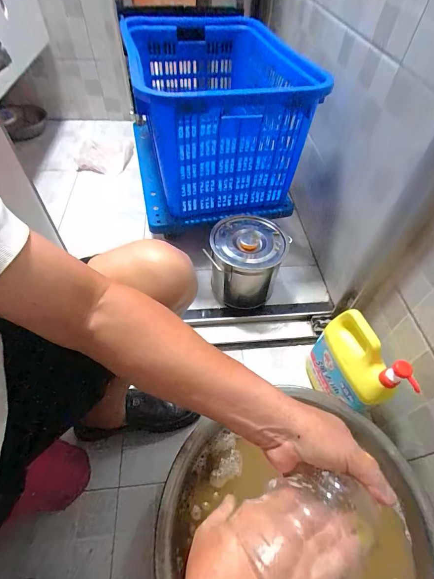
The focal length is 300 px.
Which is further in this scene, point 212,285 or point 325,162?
point 325,162

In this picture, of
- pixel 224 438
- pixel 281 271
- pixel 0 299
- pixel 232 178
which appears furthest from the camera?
pixel 281 271

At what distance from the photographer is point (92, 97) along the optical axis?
54.83 inches

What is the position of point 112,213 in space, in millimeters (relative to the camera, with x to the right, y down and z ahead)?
(-465, -338, 1347)

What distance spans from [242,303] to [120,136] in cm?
96.2

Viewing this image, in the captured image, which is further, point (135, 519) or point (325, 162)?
point (325, 162)

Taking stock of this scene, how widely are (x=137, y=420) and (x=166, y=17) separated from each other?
116.9cm

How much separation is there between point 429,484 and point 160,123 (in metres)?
0.914

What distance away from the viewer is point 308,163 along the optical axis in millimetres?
1036

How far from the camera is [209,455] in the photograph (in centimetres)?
60.1

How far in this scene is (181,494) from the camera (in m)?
0.563

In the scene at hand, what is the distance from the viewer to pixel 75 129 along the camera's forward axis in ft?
4.663

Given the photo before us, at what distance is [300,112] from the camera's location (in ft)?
2.366

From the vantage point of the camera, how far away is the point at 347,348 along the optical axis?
61.7 centimetres

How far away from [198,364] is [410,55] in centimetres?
69.9

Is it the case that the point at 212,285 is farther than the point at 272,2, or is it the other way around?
the point at 272,2

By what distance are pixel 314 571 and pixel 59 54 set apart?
178.8 cm

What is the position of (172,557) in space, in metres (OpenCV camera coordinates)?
(-0.072, 0.432, 0.499)

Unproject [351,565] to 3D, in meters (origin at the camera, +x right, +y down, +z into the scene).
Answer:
(0.122, 0.250, 0.277)

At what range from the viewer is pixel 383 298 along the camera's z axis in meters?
0.653

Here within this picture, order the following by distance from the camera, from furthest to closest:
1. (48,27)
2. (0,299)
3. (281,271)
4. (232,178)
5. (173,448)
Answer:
1. (48,27)
2. (281,271)
3. (232,178)
4. (173,448)
5. (0,299)

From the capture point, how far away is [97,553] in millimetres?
596

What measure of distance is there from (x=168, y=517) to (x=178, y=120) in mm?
780
